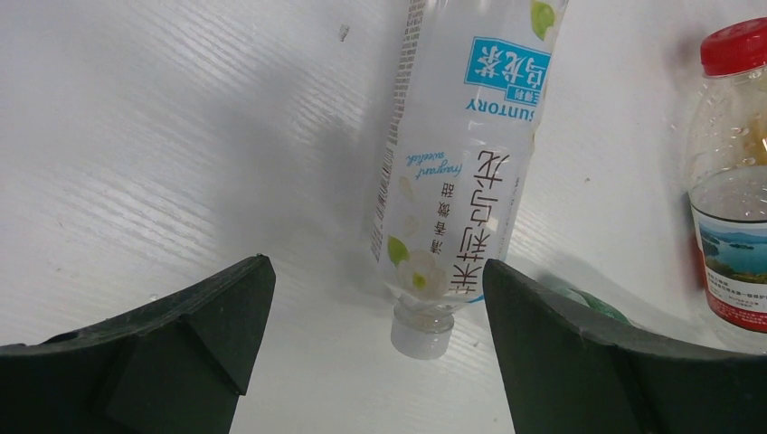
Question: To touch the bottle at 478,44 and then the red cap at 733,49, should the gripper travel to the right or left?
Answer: Right

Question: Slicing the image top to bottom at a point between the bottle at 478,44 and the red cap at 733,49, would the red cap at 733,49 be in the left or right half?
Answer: Right

